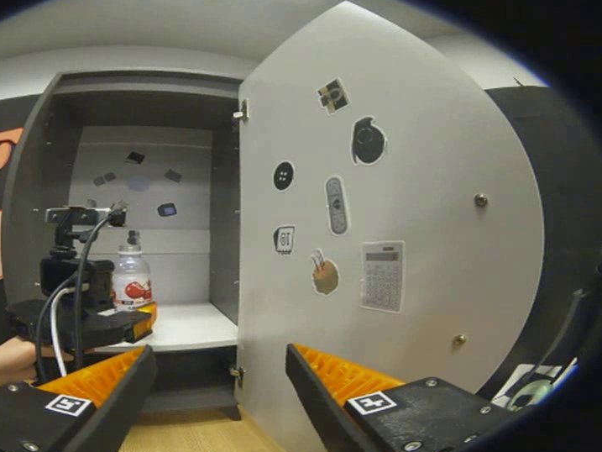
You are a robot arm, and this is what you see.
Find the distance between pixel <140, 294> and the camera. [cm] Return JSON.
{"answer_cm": 34.4}

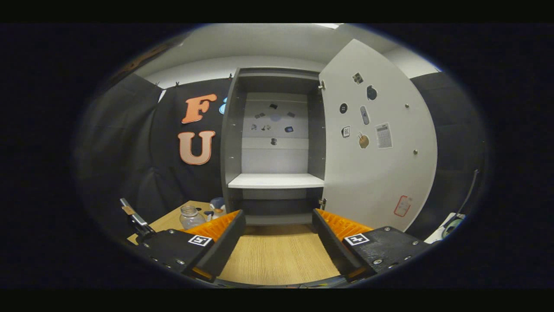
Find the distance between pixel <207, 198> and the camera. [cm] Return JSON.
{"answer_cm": 86.2}

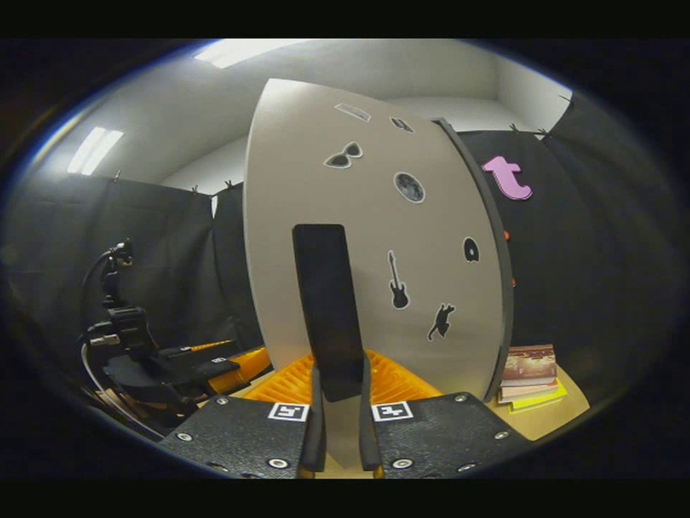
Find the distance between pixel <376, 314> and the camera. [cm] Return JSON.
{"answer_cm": 16.1}

